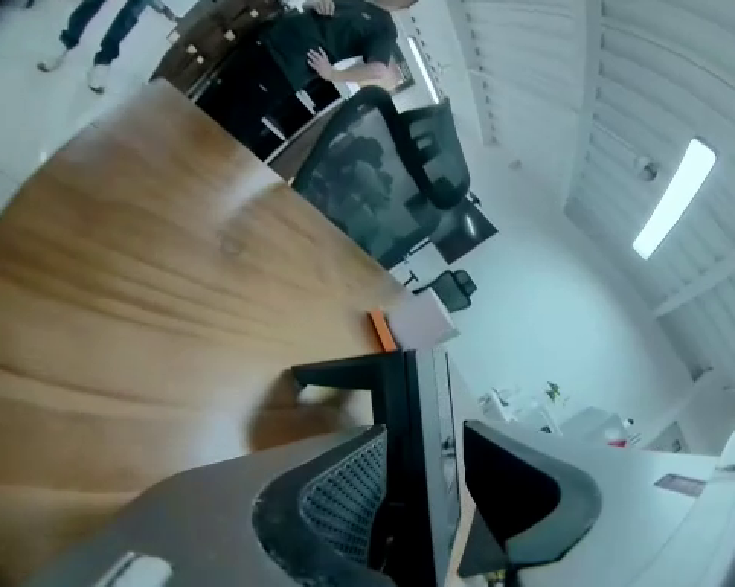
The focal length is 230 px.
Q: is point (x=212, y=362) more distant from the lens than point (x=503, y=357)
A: Nope
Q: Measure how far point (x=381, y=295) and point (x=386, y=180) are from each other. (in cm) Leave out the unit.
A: 28.6
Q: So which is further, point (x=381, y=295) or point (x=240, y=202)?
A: point (x=381, y=295)
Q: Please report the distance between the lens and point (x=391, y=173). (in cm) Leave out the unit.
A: 53.1
